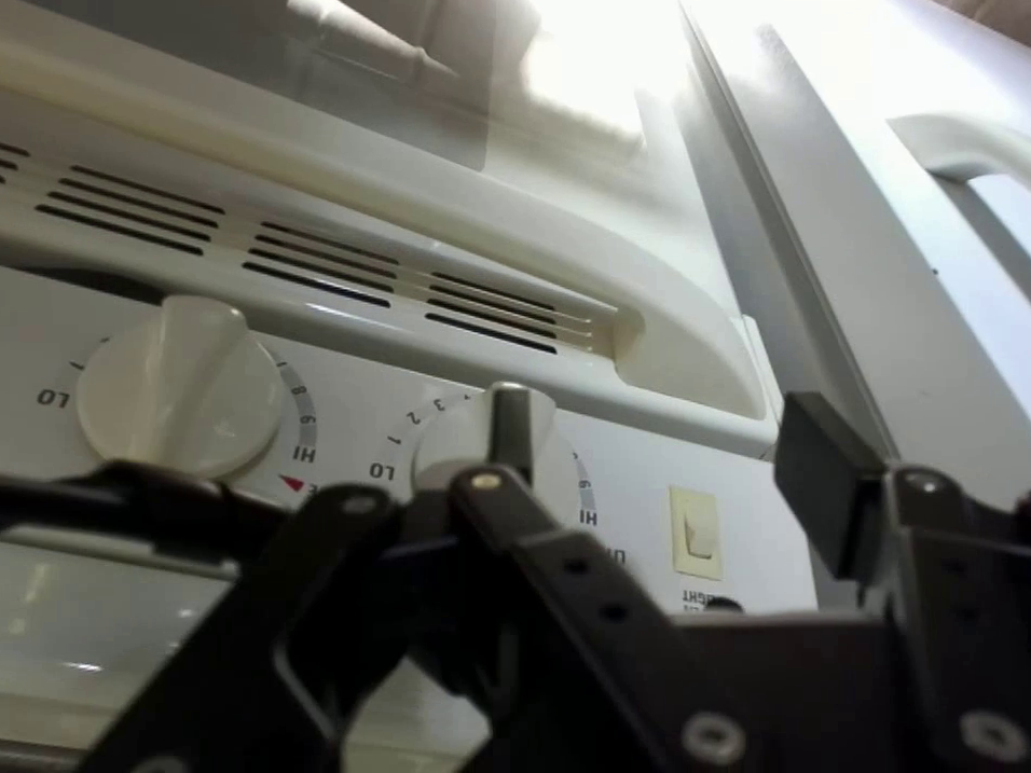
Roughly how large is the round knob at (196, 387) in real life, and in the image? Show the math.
Physical size ≈ 5.0 cm
Endpoints: (103, 455), (258, 343)
Size in pixels = sqrt((258 - 103)^2 + (455 - 343)^2) = 191 px
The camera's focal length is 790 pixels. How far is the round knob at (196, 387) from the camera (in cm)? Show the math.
Depth = focal length * physical size / size in pixels = 790 * 5.0 / 191 = 20.7 cm
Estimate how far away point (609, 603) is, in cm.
8.4
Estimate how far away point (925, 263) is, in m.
0.312
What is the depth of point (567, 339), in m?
0.296
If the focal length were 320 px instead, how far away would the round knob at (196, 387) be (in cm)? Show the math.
Depth = focal length * physical size / size in pixels = 320 * 5.0 / 191 = 8.4 cm
